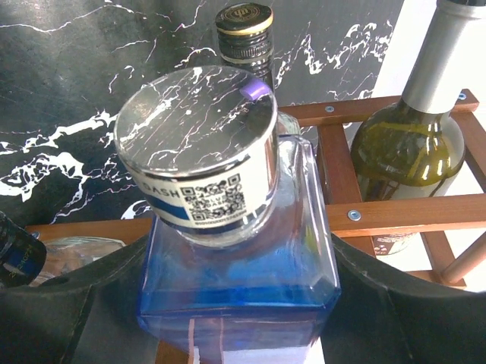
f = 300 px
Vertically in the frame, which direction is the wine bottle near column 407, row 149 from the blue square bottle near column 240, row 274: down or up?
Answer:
Up
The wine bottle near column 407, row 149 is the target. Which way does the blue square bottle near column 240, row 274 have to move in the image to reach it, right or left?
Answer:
Right
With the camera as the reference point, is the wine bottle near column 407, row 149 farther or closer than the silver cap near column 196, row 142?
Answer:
Farther
